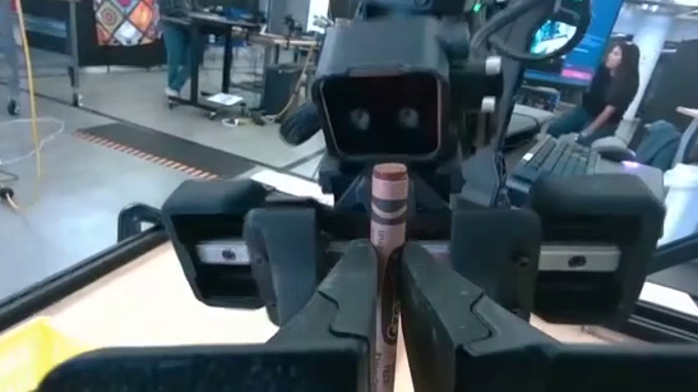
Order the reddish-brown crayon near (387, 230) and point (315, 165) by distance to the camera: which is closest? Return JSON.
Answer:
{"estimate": "reddish-brown crayon near (387, 230)"}
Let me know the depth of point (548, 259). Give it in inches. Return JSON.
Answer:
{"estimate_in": 6.0}
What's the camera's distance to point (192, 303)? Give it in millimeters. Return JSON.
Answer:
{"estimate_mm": 446}
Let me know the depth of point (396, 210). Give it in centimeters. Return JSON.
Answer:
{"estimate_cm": 10.0}
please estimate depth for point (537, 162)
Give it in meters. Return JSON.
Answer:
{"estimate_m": 0.856}
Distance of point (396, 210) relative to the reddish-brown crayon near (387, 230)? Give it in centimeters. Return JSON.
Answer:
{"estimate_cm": 0.5}
